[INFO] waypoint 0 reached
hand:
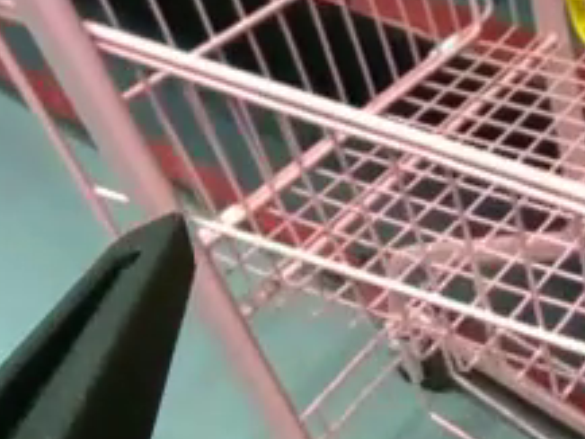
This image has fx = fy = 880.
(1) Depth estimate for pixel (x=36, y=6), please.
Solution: 417 millimeters
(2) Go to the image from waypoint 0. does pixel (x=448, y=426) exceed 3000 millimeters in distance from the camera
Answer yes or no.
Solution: No
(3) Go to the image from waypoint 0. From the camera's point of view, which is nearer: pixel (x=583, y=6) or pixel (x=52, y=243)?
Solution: Pixel (x=583, y=6)
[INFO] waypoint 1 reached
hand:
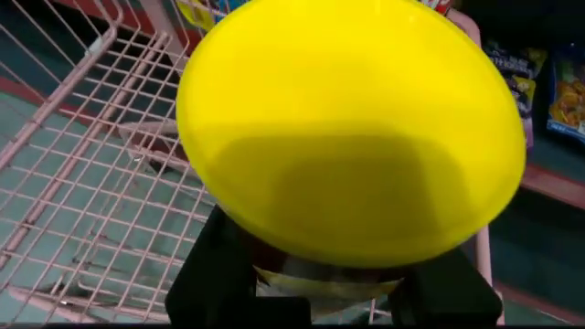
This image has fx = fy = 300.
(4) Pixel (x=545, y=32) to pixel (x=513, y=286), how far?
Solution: 647 millimeters
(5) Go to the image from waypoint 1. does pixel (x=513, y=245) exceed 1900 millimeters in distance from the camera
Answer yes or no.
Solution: No
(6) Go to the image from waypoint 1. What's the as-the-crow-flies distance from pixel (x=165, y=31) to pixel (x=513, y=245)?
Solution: 1022 millimeters
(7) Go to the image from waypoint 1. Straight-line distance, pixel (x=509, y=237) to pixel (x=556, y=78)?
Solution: 529 millimeters
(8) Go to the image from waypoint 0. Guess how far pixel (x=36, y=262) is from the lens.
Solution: 1568 millimeters
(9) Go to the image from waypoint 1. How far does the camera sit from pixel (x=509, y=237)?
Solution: 871 millimeters
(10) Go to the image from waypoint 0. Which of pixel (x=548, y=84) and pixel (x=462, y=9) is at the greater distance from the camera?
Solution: Pixel (x=462, y=9)
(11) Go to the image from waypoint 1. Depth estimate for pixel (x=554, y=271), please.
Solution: 851 millimeters
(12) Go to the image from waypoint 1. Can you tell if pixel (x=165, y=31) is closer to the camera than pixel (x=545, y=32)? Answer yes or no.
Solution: Yes
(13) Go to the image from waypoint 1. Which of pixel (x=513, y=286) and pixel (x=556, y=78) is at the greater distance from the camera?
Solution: Pixel (x=513, y=286)
